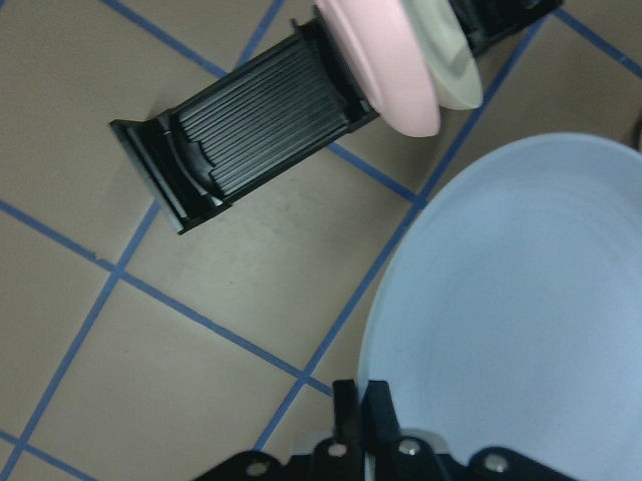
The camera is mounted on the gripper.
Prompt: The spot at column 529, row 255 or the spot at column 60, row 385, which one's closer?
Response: spot at column 529, row 255

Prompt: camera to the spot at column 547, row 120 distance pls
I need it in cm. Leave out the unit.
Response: 50.3

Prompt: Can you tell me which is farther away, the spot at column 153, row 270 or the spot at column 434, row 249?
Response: spot at column 153, row 270

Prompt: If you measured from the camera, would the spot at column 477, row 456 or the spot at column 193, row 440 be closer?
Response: spot at column 477, row 456

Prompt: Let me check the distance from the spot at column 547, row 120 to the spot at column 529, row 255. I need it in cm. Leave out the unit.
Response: 34.9

